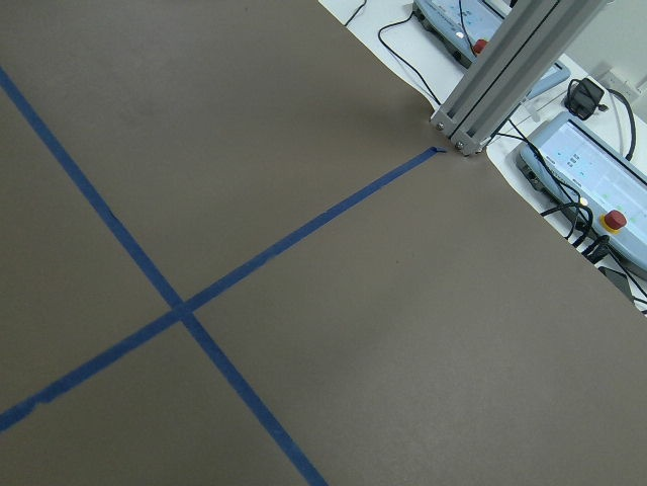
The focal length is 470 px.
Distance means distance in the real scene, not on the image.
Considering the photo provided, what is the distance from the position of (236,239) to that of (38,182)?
0.503 feet

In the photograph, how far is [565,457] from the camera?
1.267ft

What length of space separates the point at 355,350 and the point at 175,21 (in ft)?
1.305

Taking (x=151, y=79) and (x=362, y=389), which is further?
(x=151, y=79)

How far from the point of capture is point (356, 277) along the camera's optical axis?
40.9 centimetres

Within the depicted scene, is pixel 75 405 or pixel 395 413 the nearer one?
pixel 75 405

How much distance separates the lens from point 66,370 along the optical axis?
0.294 meters

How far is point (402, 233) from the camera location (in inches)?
17.95

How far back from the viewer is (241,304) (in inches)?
14.11

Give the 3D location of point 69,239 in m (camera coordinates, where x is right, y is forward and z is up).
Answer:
(-0.185, 0.339, 0.001)

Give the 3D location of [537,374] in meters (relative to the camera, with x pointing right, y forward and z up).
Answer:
(0.192, 0.422, -0.120)

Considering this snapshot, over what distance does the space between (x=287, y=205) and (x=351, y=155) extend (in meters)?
0.105

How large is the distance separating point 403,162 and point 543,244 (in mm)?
181

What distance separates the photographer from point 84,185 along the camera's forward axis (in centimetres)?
36.6

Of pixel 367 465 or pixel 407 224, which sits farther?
pixel 407 224

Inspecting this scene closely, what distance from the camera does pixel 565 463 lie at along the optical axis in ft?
1.257

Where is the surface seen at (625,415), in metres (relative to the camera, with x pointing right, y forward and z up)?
(0.279, 0.431, -0.161)

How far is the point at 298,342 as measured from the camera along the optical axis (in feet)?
1.175

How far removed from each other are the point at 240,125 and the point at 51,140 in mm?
164

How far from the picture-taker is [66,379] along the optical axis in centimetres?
29.1

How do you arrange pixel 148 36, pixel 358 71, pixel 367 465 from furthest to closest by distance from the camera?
pixel 358 71 → pixel 148 36 → pixel 367 465

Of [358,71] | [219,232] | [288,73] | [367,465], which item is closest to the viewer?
[367,465]

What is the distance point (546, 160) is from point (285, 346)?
59.6 cm
